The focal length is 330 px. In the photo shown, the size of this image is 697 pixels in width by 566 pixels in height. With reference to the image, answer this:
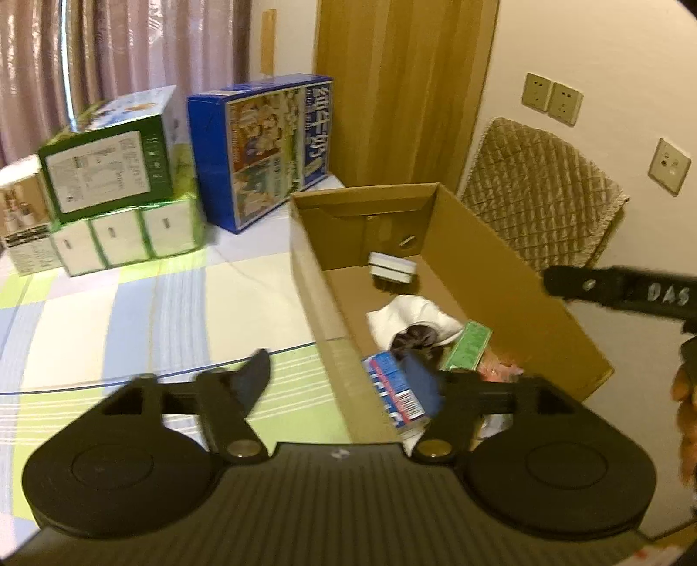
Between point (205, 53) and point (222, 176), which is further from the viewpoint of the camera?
point (205, 53)

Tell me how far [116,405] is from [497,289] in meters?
0.383

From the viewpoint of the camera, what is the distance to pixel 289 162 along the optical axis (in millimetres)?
560

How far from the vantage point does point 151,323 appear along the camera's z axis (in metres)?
0.369

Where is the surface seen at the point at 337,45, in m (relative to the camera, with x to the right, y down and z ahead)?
(-0.005, -0.478, 0.551)

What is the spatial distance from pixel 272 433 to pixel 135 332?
224 mm

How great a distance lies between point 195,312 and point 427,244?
1.157 feet

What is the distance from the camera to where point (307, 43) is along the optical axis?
22.51 inches

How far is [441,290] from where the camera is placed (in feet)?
1.512

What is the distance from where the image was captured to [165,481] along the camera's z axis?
0.045 metres

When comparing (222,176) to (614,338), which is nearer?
(222,176)

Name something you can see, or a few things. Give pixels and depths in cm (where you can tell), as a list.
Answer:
- blue carton (390, 388): 27.1 cm
- striped table (131, 305): 38.7 cm
- white adapter (391, 267): 41.2 cm
- scrunchie (412, 340): 31.2 cm
- white cloth (414, 316)
- cardboard box (545, 314): 28.8 cm

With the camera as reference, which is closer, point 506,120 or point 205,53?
point 506,120

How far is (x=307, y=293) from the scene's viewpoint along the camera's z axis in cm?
35.7

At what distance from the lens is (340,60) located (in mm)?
576

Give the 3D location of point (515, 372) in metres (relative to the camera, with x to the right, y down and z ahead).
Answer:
(0.195, 0.108, 0.314)

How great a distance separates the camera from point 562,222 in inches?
23.31

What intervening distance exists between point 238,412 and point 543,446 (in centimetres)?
7.2
